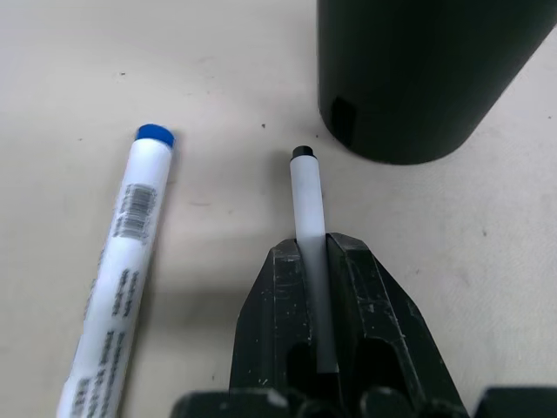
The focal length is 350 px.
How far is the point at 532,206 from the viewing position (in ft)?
0.381

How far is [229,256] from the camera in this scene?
0.110 metres

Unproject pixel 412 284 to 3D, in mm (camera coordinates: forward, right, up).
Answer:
(105, 42, -22)

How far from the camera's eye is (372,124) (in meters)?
0.112

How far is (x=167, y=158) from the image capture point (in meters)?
0.122

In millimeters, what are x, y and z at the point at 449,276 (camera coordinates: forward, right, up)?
(106, 54, -20)

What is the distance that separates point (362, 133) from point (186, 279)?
0.248 ft

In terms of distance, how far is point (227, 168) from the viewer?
12.6 centimetres

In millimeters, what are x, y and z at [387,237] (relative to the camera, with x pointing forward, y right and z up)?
(113, 36, -8)

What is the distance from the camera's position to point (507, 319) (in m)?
0.100

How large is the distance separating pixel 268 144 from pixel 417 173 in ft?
0.183

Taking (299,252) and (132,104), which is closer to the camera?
(299,252)

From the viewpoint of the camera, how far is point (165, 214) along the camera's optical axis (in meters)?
0.118

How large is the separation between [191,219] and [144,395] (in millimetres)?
53

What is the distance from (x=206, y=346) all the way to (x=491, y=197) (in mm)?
107

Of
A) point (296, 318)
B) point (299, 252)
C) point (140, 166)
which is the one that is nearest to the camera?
point (296, 318)

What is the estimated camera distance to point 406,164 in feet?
0.409

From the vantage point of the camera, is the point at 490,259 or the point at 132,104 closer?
the point at 490,259

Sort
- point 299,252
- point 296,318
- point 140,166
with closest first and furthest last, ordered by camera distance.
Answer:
1. point 296,318
2. point 299,252
3. point 140,166

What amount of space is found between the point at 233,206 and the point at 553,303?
0.339 ft

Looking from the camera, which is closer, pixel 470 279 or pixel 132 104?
pixel 470 279

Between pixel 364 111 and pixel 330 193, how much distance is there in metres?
0.030

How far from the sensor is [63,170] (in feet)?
0.418
